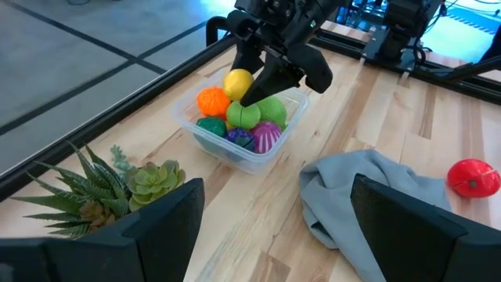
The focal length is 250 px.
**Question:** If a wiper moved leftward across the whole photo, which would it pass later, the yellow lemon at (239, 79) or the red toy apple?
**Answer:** The yellow lemon

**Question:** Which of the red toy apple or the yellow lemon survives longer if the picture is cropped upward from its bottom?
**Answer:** The yellow lemon

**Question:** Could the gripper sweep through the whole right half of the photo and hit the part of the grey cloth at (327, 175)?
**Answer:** Yes

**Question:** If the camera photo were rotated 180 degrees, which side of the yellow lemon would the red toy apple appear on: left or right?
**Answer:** Left

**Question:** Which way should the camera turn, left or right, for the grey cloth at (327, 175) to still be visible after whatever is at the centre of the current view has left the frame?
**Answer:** Right

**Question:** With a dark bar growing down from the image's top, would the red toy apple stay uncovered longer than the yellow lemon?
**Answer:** Yes

